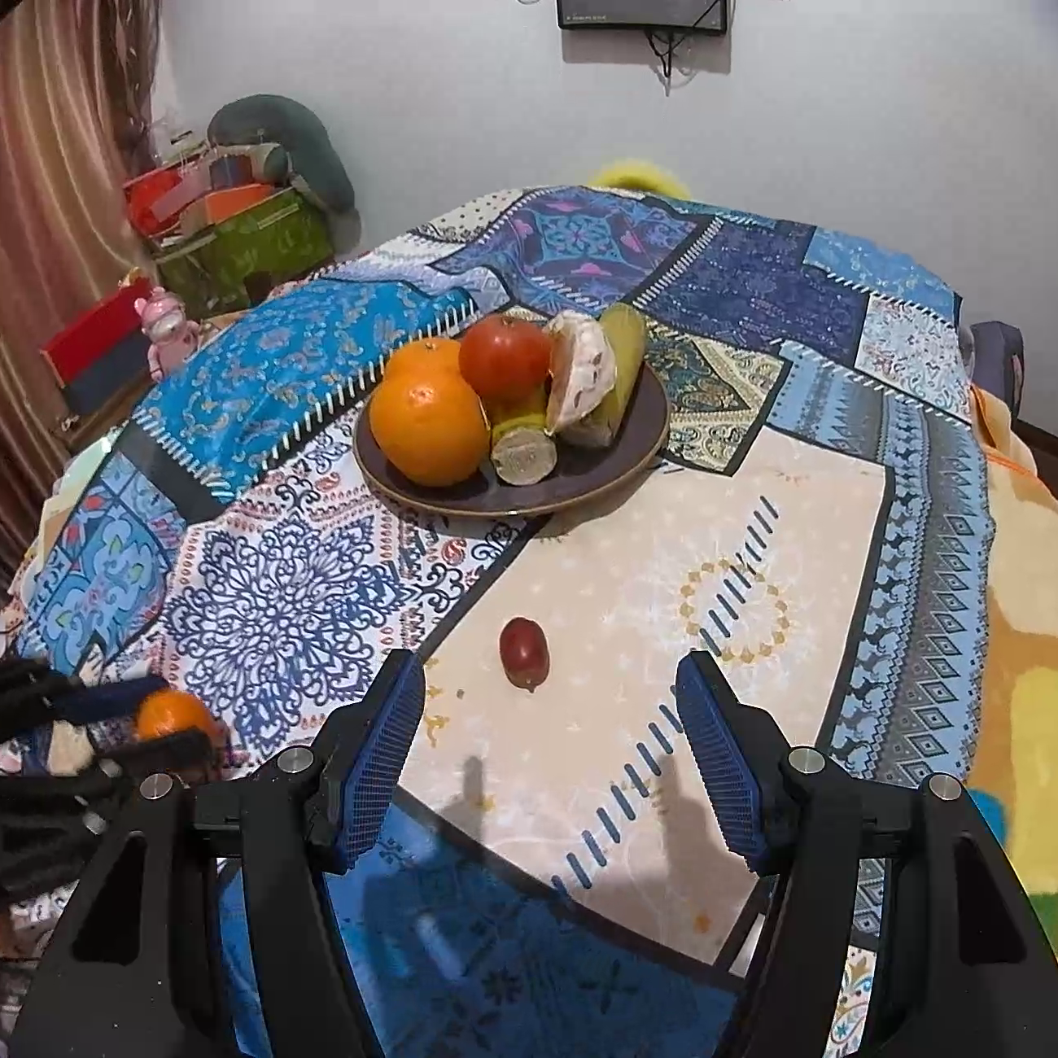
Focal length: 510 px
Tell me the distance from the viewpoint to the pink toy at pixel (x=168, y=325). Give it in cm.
67.1 centimeters.
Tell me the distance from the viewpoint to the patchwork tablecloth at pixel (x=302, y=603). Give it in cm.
23.1 centimeters.
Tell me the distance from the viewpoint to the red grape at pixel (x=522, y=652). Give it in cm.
19.5 centimeters.
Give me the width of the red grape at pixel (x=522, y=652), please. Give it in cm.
1.9 centimeters.
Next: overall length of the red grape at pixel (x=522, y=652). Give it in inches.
1.2 inches.
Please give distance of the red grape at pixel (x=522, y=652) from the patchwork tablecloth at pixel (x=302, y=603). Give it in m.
0.120 meters.
